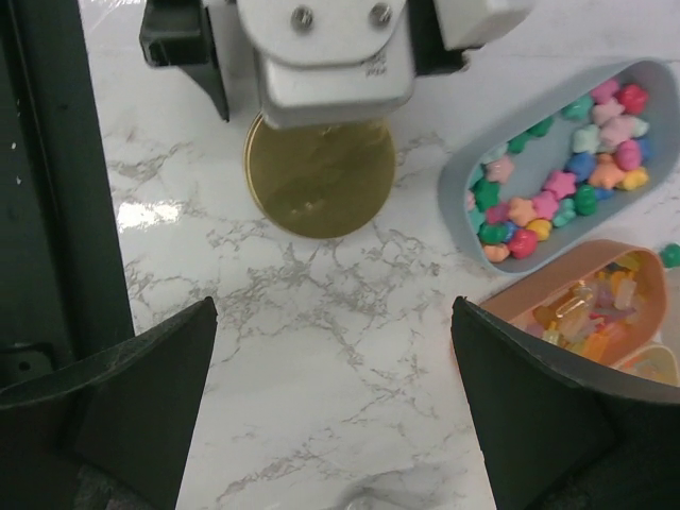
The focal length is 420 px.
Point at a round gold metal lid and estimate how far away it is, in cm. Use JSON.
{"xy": [320, 181], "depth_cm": 22.2}
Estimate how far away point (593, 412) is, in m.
0.069
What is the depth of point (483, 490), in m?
0.423
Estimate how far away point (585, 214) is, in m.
0.329
